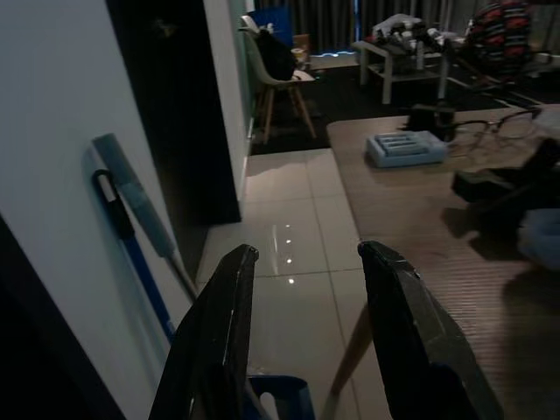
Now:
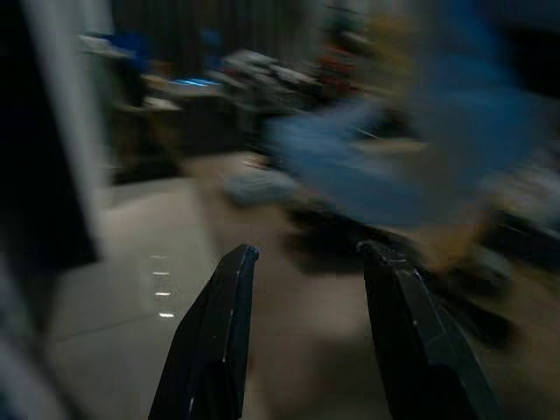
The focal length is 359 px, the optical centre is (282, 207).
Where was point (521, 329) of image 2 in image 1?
out of view
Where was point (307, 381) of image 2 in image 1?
hidden
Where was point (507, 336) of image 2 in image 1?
out of view
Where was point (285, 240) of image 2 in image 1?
[428, 205]
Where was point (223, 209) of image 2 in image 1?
[361, 170]
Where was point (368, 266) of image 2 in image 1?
on the gripper
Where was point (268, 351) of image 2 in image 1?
hidden
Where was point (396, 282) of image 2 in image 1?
on the gripper
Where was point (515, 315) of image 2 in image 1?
out of view
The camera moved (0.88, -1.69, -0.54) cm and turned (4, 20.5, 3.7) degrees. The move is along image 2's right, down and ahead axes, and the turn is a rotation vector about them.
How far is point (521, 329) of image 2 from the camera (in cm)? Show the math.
Match in image 1: out of view, so can't triangulate
Depth ≈ 26.5 cm
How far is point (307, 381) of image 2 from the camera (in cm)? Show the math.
Match in image 1: hidden, so can't triangulate
Depth ≈ 22.8 cm
